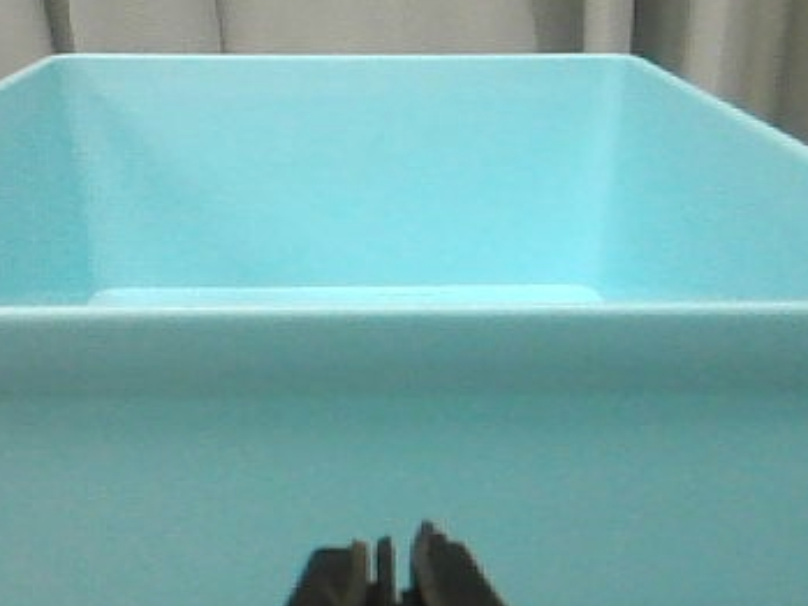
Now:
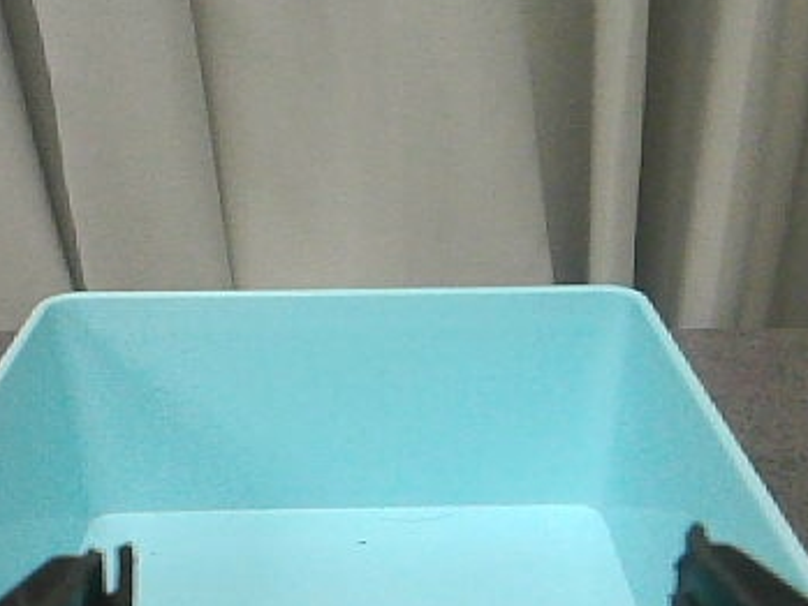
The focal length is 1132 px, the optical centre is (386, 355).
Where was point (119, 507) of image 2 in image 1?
[123, 281]
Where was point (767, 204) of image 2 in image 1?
[758, 70]
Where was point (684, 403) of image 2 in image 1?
[679, 106]
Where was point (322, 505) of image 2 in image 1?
[323, 285]
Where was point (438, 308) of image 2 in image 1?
[438, 72]
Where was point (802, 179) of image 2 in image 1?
[791, 46]
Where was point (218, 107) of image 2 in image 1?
out of view
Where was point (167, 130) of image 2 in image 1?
out of view
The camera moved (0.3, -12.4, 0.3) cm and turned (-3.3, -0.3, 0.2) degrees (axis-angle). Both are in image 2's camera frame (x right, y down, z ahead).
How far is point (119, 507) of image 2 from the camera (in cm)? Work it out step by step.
Same point in image 1: (123, 281)
Lens distortion: small
Without the rotation = (123, 281) rotated by (3.3, 0.3, -0.2) degrees = (127, 216)
Disparity in y = 216 - 507 = -291 px
Pixels from centre = 216 - 355 = -139 px
Depth = (focal length * move down - pixels from centre * move ahead) / disparity = (1132 * (-12.4) - (-139) * 0.3) / (-291) = (-14036.8 - (-41.7)) / (-291) = -13995.1 / (-291) = 48.1 cm
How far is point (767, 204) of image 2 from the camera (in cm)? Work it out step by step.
Same point in image 1: (758, 70)
Lens distortion: small
Without the rotation = (758, 70) rotated by (3.3, 0.3, -0.2) degrees = (770, -2)
Disparity in y = -2 - 204 = -206 px
Pixels from centre = -2 - 355 = -357 px
Depth = (focal length * move down - pixels from centre * move ahead) / disparity = (1132 * (-12.4) - (-357) * 0.3) / (-206) = (-14036.8 - (-107.1)) / (-206) = -13929.7 / (-206) = 67.6 cm
